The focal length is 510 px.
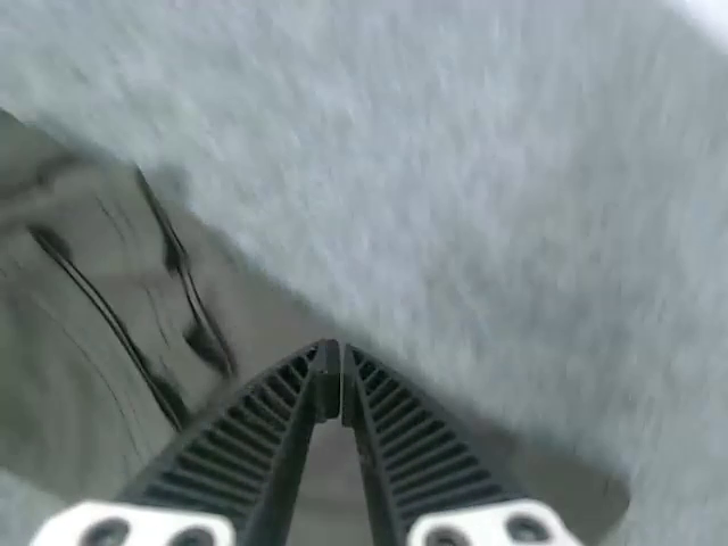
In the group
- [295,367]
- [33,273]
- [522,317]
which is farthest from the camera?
[522,317]

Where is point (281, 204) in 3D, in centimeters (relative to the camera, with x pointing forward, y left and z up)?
(23.4, 4.3, 3.2)

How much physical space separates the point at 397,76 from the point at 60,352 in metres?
0.194

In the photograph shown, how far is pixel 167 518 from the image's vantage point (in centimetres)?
7.2

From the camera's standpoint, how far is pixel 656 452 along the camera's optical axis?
0.858 ft

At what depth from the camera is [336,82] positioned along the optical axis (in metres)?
0.239

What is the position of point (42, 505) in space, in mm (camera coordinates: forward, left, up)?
(221, 144, -101)

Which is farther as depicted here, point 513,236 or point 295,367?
point 513,236

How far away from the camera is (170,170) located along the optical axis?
8.96 inches

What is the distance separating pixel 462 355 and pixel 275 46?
0.169m

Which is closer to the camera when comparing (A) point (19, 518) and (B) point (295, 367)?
(B) point (295, 367)

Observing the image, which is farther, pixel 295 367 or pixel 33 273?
pixel 33 273

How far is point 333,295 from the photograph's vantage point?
0.781ft

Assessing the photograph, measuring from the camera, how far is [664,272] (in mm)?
263

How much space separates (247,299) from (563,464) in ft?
0.569

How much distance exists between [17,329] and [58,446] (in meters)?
0.053

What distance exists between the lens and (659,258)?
26.2cm

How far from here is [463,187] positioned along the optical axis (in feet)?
0.812

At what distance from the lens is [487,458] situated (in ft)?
0.295

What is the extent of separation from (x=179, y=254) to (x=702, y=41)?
284mm

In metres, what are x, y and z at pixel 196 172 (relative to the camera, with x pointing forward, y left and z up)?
(0.229, 0.080, 0.045)

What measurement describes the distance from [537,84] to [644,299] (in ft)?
0.396

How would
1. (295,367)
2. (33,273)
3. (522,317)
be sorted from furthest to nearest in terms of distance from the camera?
(522,317), (33,273), (295,367)
